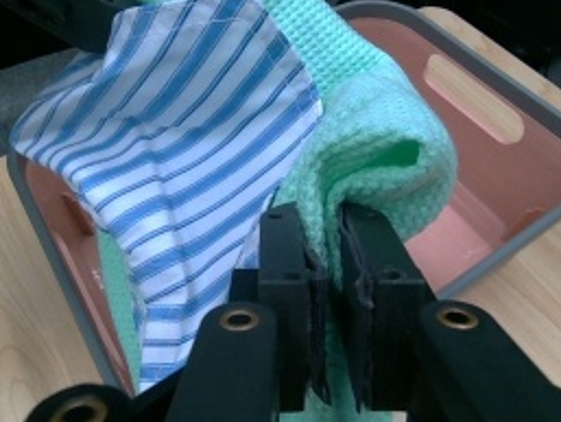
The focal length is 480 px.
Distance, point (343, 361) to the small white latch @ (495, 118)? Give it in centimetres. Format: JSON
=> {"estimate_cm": null}
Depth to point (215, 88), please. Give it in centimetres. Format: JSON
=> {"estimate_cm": 13.7}
